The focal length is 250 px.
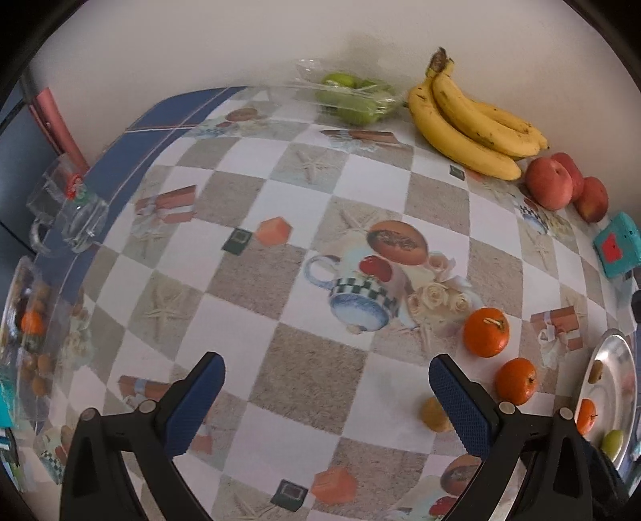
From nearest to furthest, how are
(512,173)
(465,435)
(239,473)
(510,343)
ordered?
(465,435) < (239,473) < (510,343) < (512,173)

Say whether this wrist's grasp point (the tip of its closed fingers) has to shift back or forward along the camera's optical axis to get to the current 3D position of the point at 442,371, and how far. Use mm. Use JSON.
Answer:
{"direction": "back", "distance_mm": 38}

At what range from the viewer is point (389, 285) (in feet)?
0.594

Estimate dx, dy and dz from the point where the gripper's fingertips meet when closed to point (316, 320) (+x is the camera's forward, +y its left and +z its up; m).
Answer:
(0.040, 0.005, 0.008)

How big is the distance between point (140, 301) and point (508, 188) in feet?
1.387

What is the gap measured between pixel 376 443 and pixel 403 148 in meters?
0.289

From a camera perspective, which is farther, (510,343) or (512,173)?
(512,173)

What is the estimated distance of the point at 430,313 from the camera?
172 millimetres

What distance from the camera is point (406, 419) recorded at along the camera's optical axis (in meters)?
0.142

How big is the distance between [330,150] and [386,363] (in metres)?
0.215

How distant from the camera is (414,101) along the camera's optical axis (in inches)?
8.71

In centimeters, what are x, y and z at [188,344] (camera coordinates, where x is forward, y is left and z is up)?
(16.2, 10.3, -4.7)

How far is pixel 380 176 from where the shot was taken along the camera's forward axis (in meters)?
0.223

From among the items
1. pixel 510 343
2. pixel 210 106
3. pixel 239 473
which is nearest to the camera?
pixel 239 473

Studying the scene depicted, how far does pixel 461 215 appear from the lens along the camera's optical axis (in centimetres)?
20.5

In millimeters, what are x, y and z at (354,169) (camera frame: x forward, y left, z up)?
(226, -30, 112)

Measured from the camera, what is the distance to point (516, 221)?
0.205 metres

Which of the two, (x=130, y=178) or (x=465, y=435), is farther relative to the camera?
(x=130, y=178)

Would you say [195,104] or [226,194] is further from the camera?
[195,104]

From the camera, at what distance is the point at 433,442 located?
0.438 feet

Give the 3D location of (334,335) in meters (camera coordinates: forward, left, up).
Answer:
(0.167, -0.007, -0.037)

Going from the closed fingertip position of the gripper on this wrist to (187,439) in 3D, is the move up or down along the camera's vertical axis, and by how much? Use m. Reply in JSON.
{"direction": "down", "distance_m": 0.021}

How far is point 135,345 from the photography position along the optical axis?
0.159 metres

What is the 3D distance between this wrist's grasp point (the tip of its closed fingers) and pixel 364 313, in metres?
0.053

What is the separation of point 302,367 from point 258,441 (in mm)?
62

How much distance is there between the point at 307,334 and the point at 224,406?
7.9 centimetres

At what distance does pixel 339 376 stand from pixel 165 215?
228 mm
